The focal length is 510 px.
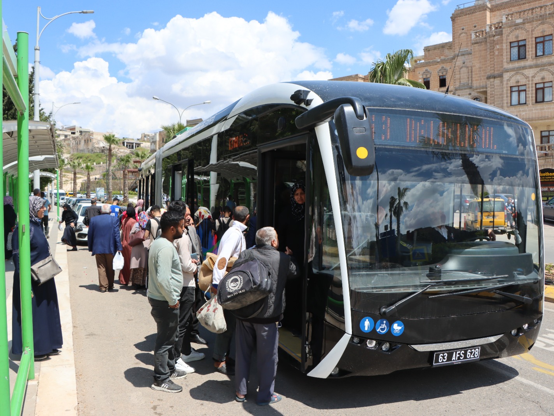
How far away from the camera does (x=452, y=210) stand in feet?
15.3

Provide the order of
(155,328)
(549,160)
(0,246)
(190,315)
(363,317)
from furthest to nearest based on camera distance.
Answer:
(549,160)
(155,328)
(190,315)
(363,317)
(0,246)

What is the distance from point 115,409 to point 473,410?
3128 mm

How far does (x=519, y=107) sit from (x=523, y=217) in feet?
137

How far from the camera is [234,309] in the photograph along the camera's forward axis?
4455 mm

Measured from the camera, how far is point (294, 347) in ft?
16.2

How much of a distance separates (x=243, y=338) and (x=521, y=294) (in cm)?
259

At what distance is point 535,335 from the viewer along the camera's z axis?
4.98 metres

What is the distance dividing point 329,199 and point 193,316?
3042mm

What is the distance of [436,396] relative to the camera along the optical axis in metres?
4.78

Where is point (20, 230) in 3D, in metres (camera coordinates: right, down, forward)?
(-2.37, 0.21, 4.71)

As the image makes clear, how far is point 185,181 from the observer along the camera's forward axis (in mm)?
10599

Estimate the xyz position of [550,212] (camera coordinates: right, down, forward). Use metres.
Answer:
(15.58, 0.23, 29.21)

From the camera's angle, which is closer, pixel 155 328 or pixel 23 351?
pixel 23 351

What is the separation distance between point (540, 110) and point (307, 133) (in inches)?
1674

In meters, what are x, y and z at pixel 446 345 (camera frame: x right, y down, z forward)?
(1.48, 1.20, 4.45)

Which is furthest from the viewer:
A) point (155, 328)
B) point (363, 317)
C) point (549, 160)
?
point (549, 160)

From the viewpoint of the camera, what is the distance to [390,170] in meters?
4.49

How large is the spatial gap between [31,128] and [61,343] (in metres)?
2.45

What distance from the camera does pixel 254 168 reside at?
6.11 metres

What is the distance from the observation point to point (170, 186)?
12431mm

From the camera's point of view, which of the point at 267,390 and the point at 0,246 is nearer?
the point at 0,246
